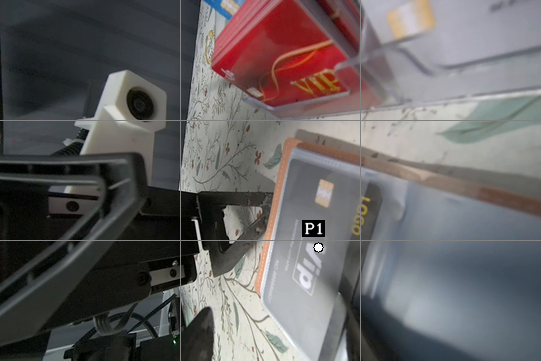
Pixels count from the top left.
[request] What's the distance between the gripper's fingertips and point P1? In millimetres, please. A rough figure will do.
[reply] 35
